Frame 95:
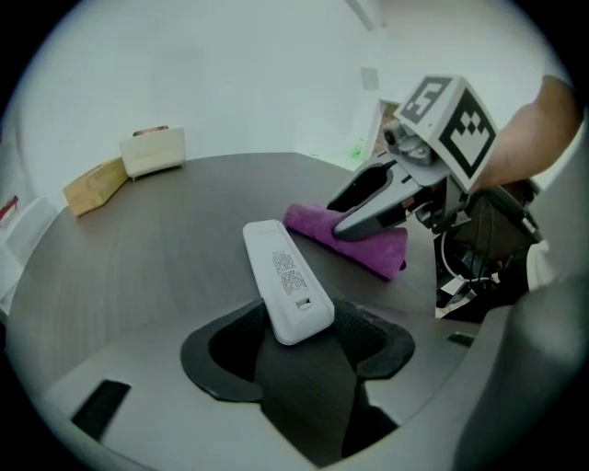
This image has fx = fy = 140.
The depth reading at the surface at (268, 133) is 63.0 cm.
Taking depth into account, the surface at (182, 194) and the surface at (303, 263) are 28.4 cm apart.
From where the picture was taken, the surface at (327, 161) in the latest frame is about 73.0 cm away.
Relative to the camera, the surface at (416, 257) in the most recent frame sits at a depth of 19.1 cm.
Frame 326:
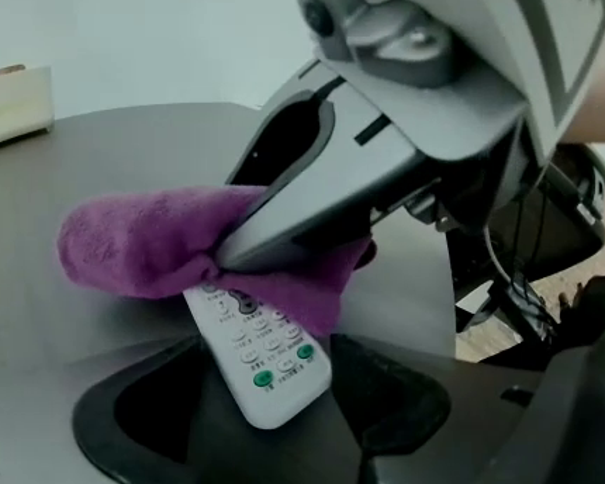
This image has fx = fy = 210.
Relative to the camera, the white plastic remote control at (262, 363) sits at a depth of 6.2 cm.
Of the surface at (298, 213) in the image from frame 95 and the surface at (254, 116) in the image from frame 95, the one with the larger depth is the surface at (254, 116) in the image from frame 95.
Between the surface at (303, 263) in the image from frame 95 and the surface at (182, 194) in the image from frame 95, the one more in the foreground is the surface at (303, 263) in the image from frame 95.
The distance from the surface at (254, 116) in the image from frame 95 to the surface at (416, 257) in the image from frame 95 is 79.1 cm.
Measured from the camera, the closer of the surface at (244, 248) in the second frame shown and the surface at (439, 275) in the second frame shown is the surface at (244, 248) in the second frame shown.
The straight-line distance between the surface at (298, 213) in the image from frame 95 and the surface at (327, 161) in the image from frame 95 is 69.4 cm.
